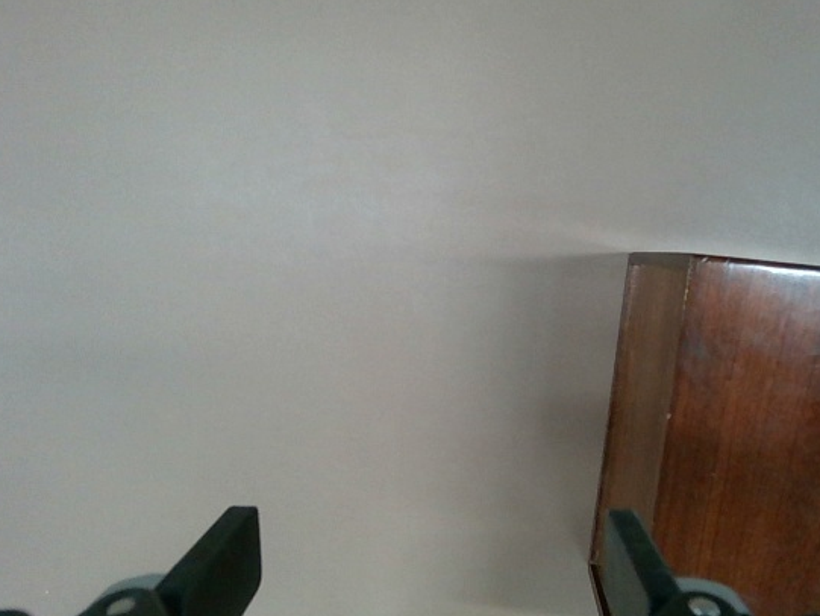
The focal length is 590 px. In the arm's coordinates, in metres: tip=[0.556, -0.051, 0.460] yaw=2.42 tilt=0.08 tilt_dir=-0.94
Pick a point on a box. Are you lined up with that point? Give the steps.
Box: at (781, 449)
Where the gripper would land: (491, 344)
Offset right in the picture ≈ 0.209 m
Offset up in the picture ≈ -0.051 m
Picture right, in the arm's axes = (cos(yaw), sin(yaw)) = (cos(2.42), sin(2.42)) = (-0.751, 0.661)
Picture up, in the arm's axes = (-sin(yaw), cos(yaw)) = (-0.661, -0.751)
Move = offset right × picture right + offset up × picture up = 0.209 × (-0.751, 0.661) + (-0.051) × (-0.661, -0.751) = (-0.123, 0.176) m
New position = tip + move = (0.556, -0.051) + (-0.123, 0.176) = (0.433, 0.125) m
Distance to move = √((-0.123)² + 0.176²) = 0.215 m
Lined up (within 0.02 m)? 0.215 ≥ 0.02, so no
